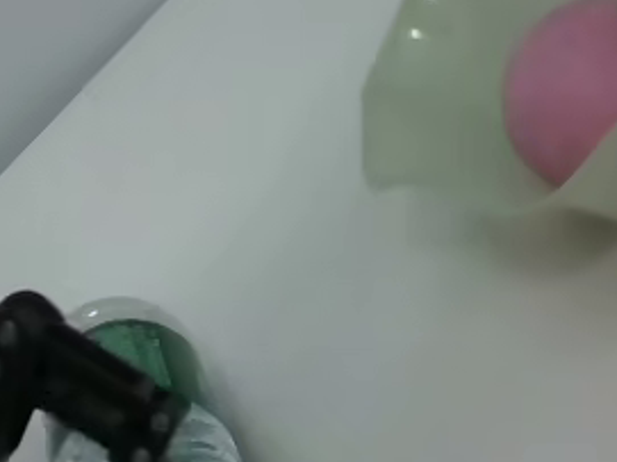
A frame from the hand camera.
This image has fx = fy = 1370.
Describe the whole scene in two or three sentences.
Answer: A plain white surface fills most of the view, with a grey area beyond its edge at the upper left. At the upper right is a pale green dish with a wavy rim, holding a rounded pink object. At the lower left, a dark gripper part overlaps a shiny, see-through object with green in it.
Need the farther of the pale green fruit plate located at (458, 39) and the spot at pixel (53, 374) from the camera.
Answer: pale green fruit plate located at (458, 39)
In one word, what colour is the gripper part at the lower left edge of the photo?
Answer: Black
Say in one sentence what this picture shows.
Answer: A pale green dish with a rounded pink object in it sits on a white surface, with a black gripper part and a clear and green object at the lower left.
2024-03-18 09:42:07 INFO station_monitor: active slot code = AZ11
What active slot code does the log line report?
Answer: The active slot code is AZ11.
